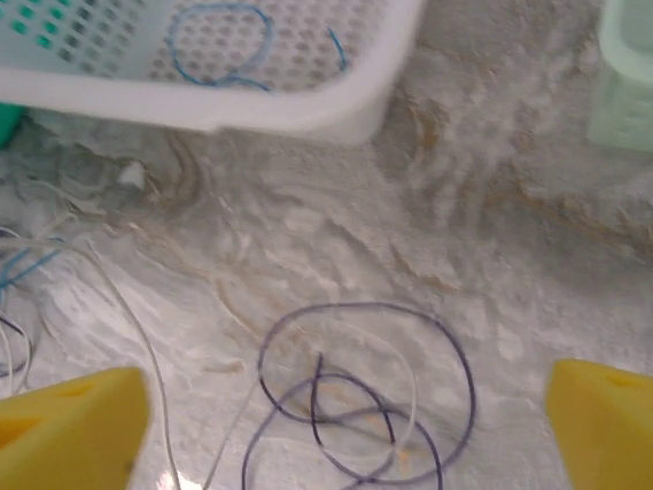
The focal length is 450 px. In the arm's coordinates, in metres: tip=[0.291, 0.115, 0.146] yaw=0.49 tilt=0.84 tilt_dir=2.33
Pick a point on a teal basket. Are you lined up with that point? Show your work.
Teal basket: at (651, 105)
Going straight down, the gripper lands at: (427, 381)
Error right in the picture ≈ 0.100 m
Error up in the picture ≈ 0.095 m
Picture right, in the arm's axes = (cos(yaw), sin(yaw)) = (cos(0.49), sin(0.49)) = (0.882, 0.471)
Picture up, in the arm's axes = (-sin(yaw), cos(yaw)) = (-0.471, 0.882)
Move = error right · picture right + error up · picture up = 0.100 · (0.882, 0.471) + 0.095 · (-0.471, 0.882) = (0.043, 0.131) m
Target = tip + move = (0.291, 0.115) + (0.043, 0.131) = (0.334, 0.246) m
Distance to move = √(0.043² + 0.131²) = 0.138 m
Lined up (within 0.02 m)? 0.138 ≥ 0.02, so no
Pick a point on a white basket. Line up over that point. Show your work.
White basket: at (77, 14)
Going straight down, the gripper lands at: (427, 381)
Error right in the picture ≈ -0.195 m
Error up in the picture ≈ 0.224 m
Picture right, in the arm's axes = (cos(yaw), sin(yaw)) = (cos(0.49), sin(0.49)) = (0.882, 0.471)
Picture up, in the arm's axes = (-sin(yaw), cos(yaw)) = (-0.471, 0.882)
Move = error right · picture right + error up · picture up = -0.195 · (0.882, 0.471) + 0.224 · (-0.471, 0.882) = (-0.277, 0.106) m
Target = tip + move = (0.291, 0.115) + (-0.277, 0.106) = (0.014, 0.221) m
Distance to move = √((-0.277)² + 0.106²) = 0.297 m
Already lined up (within 0.02 m)? 0.297 ≥ 0.02, so no
